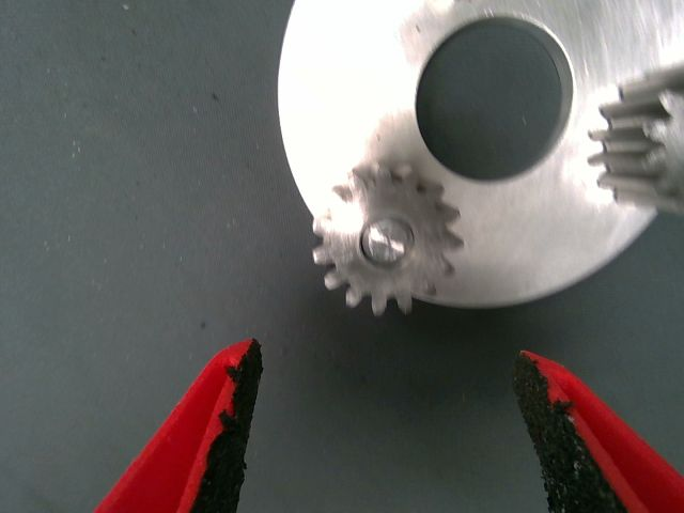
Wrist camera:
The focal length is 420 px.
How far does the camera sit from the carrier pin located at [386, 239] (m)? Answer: about 0.11 meters
